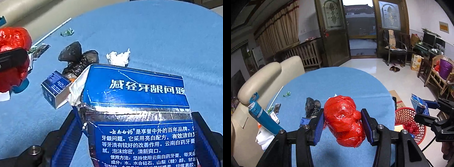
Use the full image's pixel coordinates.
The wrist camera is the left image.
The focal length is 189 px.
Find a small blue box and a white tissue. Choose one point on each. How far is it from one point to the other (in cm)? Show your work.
Small blue box: at (55, 87), depth ≈ 42.1 cm
White tissue: at (118, 57), depth ≈ 45.6 cm
Difference across the image ≈ 16.7 cm
Depth difference = 45.6 - 42.1 = 3.5 cm
Total distance = √(difference across the image² + depth difference²) = √(16.7² + 3.5²) = 17.1 cm
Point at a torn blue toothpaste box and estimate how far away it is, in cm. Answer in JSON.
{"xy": [142, 122], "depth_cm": 10.1}
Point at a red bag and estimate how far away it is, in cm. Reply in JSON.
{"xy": [8, 43], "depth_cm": 17.0}
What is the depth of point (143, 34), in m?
0.601
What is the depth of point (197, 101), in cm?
34.1
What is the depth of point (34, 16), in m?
0.810
